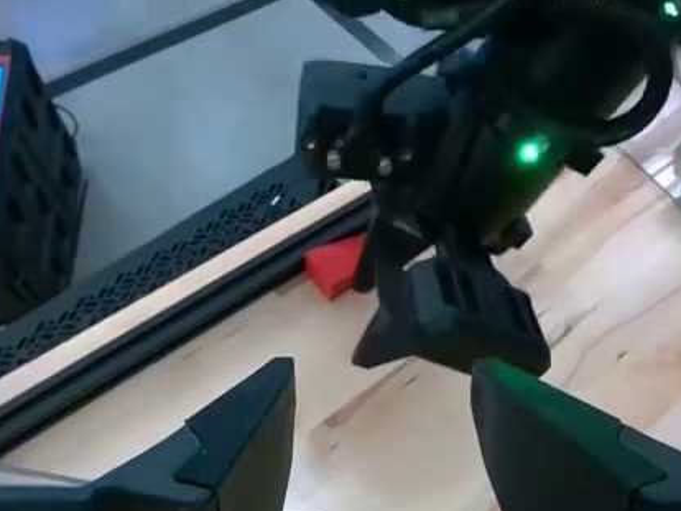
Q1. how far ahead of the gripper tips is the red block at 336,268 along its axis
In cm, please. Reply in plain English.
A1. The forward offset of the red block at 336,268 from the gripper's fingertips along the gripper's axis is 25 centimeters.

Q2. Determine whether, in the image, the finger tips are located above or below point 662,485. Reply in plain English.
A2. In the image, the finger tips are above point 662,485.

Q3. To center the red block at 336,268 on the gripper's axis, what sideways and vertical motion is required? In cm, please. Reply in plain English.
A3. To center the red block at 336,268 on the tool axis, the gripper moves 1 centimeter to the left and 5 centimeters down.

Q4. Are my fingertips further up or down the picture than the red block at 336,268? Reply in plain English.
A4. The fingertips are further down in the picture.

